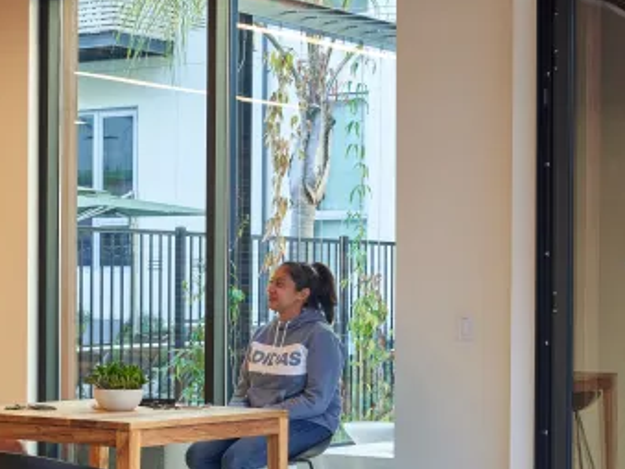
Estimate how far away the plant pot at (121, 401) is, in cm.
660.9
